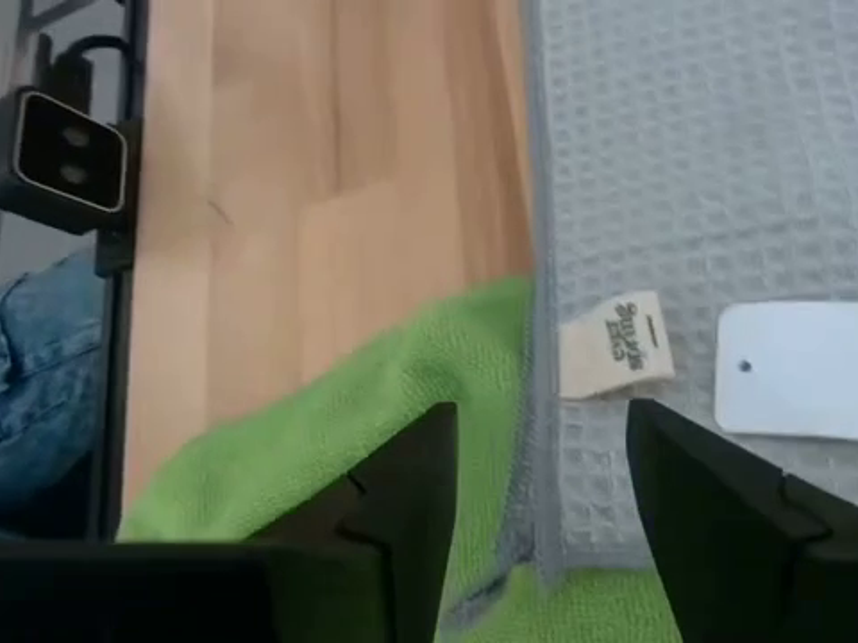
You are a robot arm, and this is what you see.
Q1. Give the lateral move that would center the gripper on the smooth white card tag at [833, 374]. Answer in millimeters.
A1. Looks like 82 mm right.

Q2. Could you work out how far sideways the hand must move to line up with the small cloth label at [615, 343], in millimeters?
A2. Probably 29 mm right.

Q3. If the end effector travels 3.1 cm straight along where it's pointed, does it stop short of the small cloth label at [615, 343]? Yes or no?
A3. yes

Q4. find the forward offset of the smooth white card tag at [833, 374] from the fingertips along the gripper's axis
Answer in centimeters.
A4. Something like 4.4 cm.

